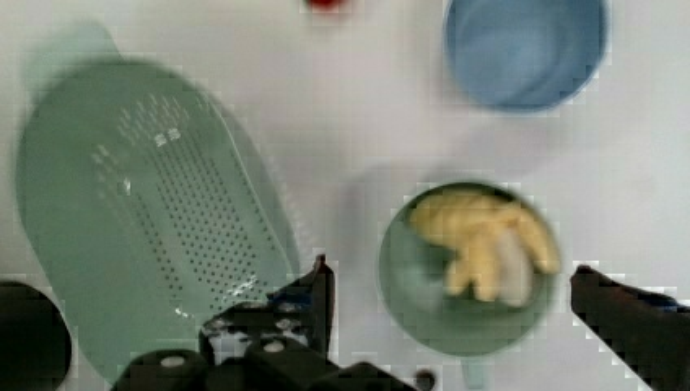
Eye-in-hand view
Input: the spot at pixel [659, 38] further than 900 mm from cam
Output: Nope.
Input: How far would I have to move to get from the spot at pixel [401, 33] to the spot at pixel [469, 100] in a straight line?
Output: Approximately 79 mm.
Input: Quick sanity check: the spot at pixel [568, 160] more than 190 mm out from the camera?
Output: Yep.
Input: Camera distance of the spot at pixel [401, 33]?
Output: It's 416 mm away.
Input: What depth would a depth sensor at the camera report for the spot at pixel [205, 204]?
Output: 390 mm from the camera.
